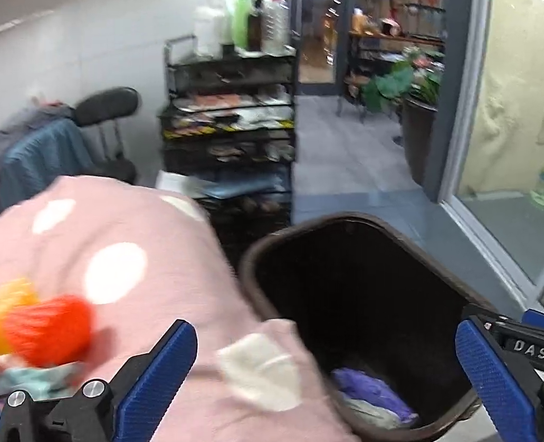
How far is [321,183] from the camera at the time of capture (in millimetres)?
2119

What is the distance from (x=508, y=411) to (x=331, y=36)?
460.1 centimetres

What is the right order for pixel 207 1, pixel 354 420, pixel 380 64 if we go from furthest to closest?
1. pixel 380 64
2. pixel 207 1
3. pixel 354 420

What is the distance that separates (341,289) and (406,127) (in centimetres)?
181.8

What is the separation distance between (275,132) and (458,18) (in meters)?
1.17

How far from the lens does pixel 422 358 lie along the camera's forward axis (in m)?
0.40

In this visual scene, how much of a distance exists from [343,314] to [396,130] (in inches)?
117.30

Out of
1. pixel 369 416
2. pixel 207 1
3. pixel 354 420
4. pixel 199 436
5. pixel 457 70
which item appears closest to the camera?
pixel 199 436

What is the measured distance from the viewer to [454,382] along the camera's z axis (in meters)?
0.34

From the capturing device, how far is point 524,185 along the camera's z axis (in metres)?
1.54

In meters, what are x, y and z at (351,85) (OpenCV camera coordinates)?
(0.910, -1.640, 3.583)

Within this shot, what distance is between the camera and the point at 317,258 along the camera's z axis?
455 mm

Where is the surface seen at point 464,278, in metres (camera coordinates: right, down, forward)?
(0.796, 0.243, 1.167)

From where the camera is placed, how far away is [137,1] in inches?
39.78

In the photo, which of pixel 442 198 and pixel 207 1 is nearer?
pixel 207 1

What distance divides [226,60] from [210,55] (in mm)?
59

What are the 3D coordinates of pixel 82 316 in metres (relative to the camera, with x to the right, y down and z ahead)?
(-0.148, 0.070, 0.210)

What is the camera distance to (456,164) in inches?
57.57

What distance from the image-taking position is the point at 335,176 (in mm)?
2203

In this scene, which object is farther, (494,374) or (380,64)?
(380,64)

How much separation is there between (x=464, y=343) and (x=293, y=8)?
4551 millimetres

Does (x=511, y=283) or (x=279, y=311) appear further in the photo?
(x=511, y=283)

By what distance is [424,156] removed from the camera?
1846 millimetres
